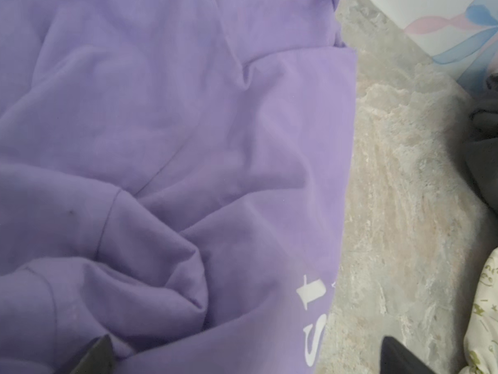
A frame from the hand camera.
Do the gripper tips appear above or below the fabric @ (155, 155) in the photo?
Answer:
Below
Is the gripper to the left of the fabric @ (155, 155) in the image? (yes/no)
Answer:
No
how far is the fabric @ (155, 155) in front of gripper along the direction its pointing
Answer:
About 3.7in
